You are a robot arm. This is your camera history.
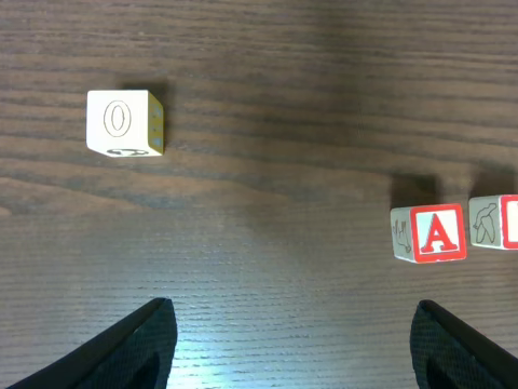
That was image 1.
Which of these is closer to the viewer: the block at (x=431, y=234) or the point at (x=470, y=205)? the block at (x=431, y=234)
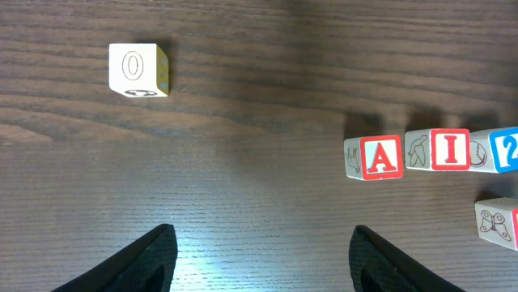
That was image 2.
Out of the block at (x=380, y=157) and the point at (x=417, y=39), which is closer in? the block at (x=380, y=157)
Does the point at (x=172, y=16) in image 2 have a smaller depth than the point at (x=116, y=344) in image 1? no
